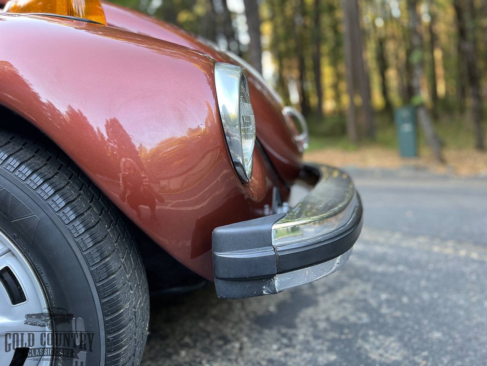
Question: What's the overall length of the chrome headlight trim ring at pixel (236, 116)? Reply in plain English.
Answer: Estimated 20.0 centimetres.

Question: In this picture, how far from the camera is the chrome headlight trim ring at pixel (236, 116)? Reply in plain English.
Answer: The chrome headlight trim ring at pixel (236, 116) sits about 103.7 centimetres away.

